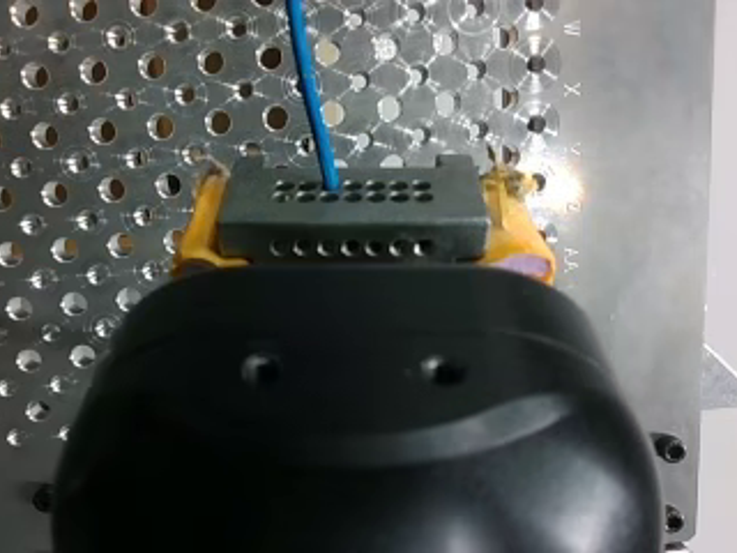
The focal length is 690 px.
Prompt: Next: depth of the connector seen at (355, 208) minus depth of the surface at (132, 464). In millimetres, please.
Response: Around 50 millimetres, I think.

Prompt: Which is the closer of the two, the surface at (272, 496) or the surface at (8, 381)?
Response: The surface at (272, 496).

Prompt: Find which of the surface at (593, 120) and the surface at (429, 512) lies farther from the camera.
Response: the surface at (593, 120)

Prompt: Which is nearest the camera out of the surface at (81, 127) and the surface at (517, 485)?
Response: Pretty sure it's the surface at (517, 485).

